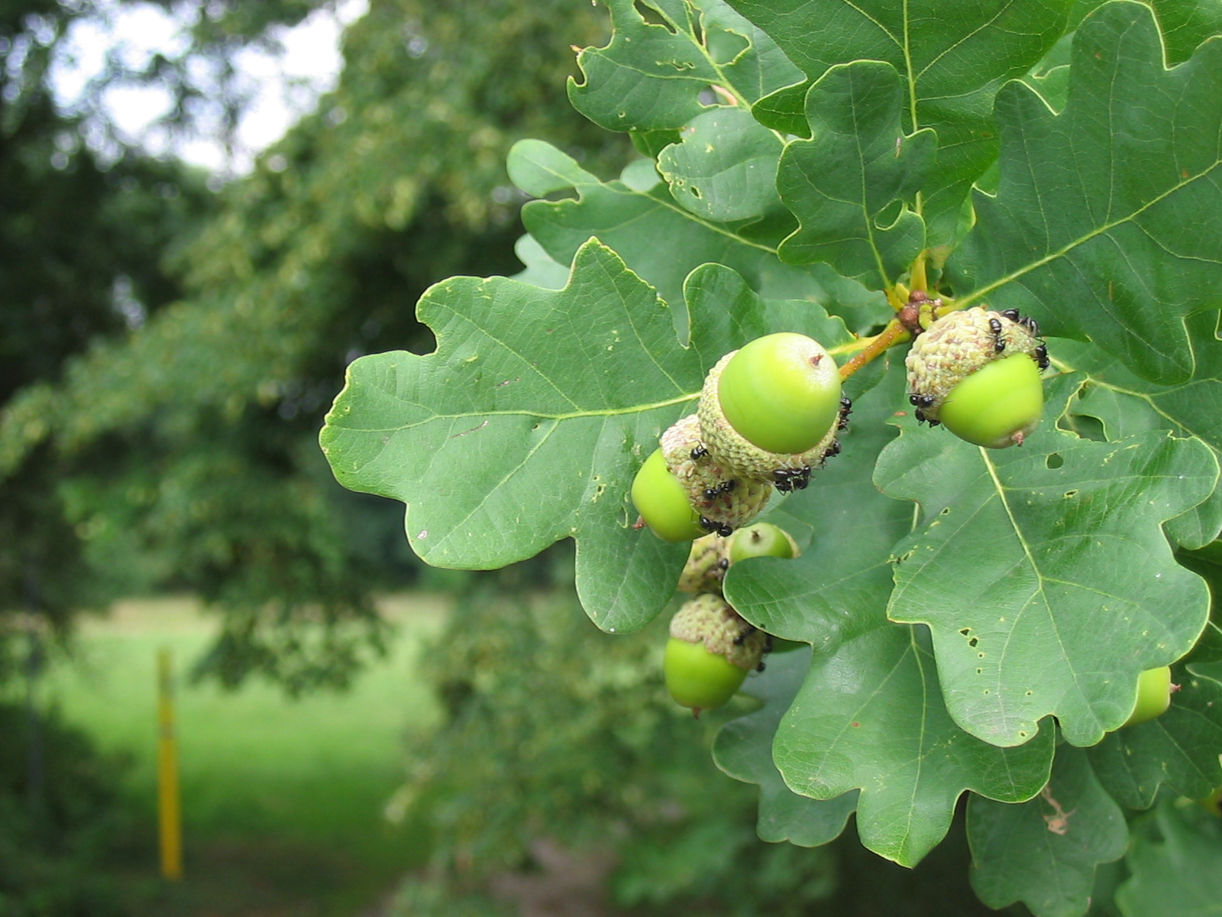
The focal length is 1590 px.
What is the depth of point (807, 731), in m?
0.207
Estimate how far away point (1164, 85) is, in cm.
18.5
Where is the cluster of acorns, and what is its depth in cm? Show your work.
Pixel: (797, 437)
Edge pixels: (680, 584), (1036, 323)
Apparent size = sqrt((1036 - 680)^2 + (584 - 323)^2) = 441 px
Real size ≈ 5.4 cm
Depth = focal length * real size / apparent size = 1590 * 5.4 / 441 = 19.5 cm
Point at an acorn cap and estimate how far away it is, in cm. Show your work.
Pixel: (745, 449)
Edge pixels: (699, 407), (806, 474)
Apparent size = sqrt((806 - 699)^2 + (474 - 407)^2) = 126 px
Real size ≈ 1.6 cm
Depth = focal length * real size / apparent size = 1590 * 1.6 / 126 = 20.2 cm
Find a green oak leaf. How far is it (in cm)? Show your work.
Pixel: (544, 417)
Edge pixels: (350, 487), (819, 311)
Apparent size = sqrt((819 - 350)^2 + (487 - 311)^2) = 501 px
Real size ≈ 6.6 cm
Depth = focal length * real size / apparent size = 1590 * 6.6 / 501 = 20.9 cm
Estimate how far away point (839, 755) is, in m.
0.205
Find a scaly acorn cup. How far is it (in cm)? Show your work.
Pixel: (979, 376)
Edge pixels: (916, 339), (1042, 413)
Apparent size = sqrt((1042 - 916)^2 + (413 - 339)^2) = 146 px
Real size ≈ 1.7 cm
Depth = focal length * real size / apparent size = 1590 * 1.7 / 146 = 18.5 cm
